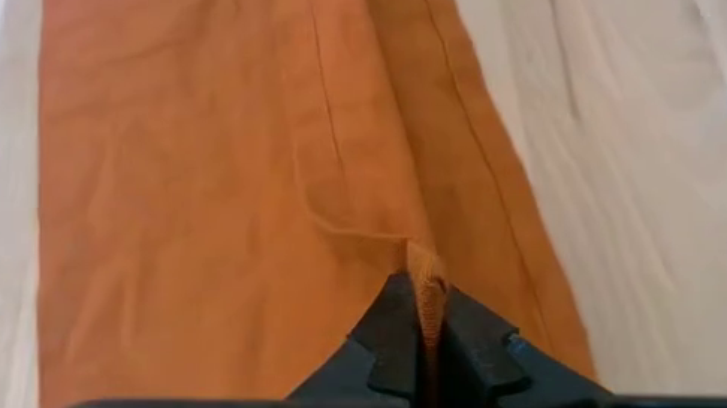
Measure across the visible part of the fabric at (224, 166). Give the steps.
Real span ≈ 22.0 cm
Edges: (41, 181), (511, 145)
Span in pixels = √((511 − 41)² + (181 − 145)²) = 471 px
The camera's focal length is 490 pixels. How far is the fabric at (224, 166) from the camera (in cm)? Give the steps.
Distance = focal length × real span / span in pixels = 490 × 22.0 / 471 = 22.9 cm
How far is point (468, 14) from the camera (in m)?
0.24
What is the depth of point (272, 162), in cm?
21.4
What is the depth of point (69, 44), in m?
0.25
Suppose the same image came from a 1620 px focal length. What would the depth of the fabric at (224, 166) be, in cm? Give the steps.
Distance = focal length × real span / span in pixels = 1620 × 22.0 / 471 = 75.7 cm
